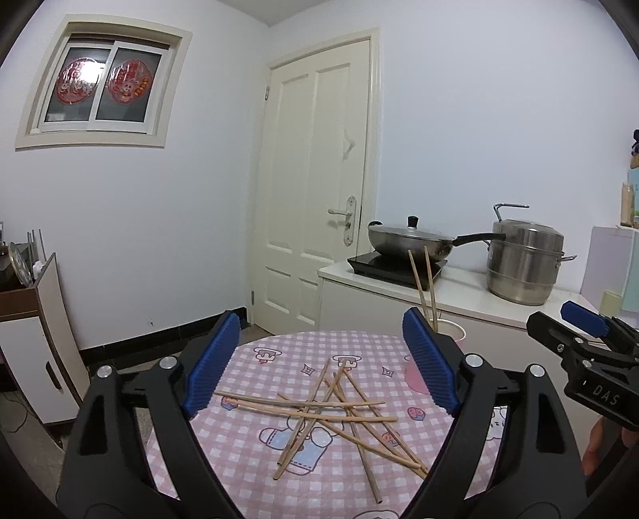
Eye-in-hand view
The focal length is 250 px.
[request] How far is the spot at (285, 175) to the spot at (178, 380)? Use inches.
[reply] 60.1 in
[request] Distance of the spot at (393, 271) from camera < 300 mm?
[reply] no
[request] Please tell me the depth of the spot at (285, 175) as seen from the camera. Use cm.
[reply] 150.1 cm
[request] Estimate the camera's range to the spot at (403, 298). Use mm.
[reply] 626 mm
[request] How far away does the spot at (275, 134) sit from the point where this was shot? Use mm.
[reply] 1519 mm
